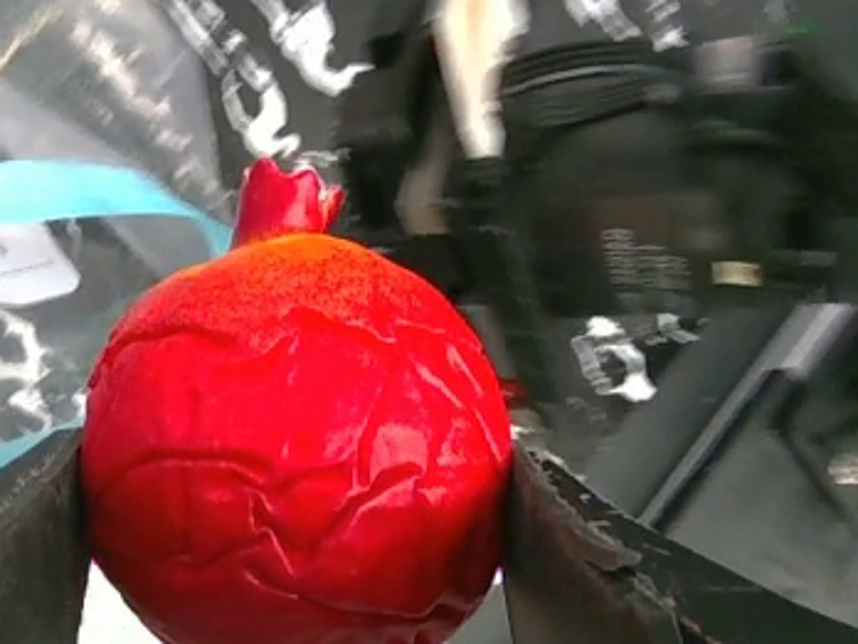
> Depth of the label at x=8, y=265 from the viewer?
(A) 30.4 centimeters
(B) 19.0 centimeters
(A) 30.4 centimeters
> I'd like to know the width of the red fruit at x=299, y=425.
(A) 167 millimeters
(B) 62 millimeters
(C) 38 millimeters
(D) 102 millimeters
(B) 62 millimeters
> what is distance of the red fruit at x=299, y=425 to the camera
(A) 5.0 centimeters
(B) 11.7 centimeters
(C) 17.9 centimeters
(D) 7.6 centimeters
(B) 11.7 centimeters
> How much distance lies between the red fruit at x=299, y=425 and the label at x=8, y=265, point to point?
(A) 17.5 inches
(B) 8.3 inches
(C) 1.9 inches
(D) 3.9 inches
(B) 8.3 inches
